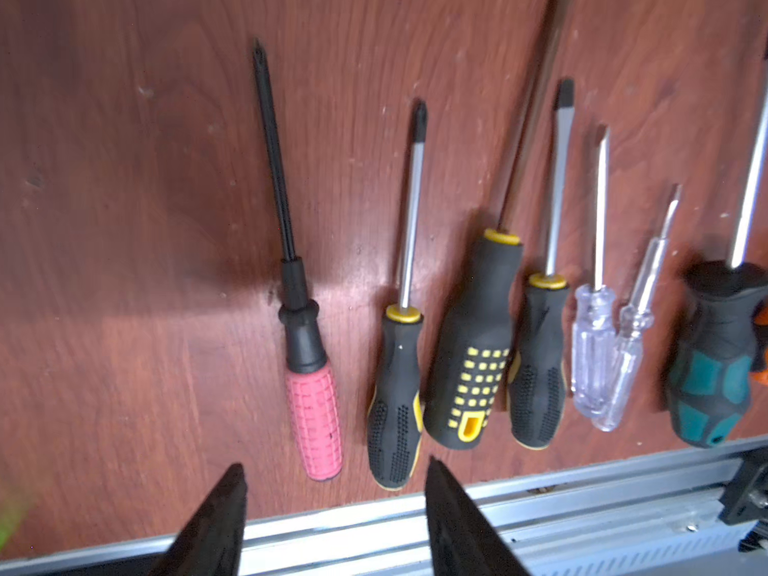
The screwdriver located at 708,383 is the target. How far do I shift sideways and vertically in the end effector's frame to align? right 19.5cm; down 4.1cm
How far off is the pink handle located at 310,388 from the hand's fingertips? around 4.7cm
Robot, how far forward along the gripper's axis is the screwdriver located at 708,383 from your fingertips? around 7.5cm
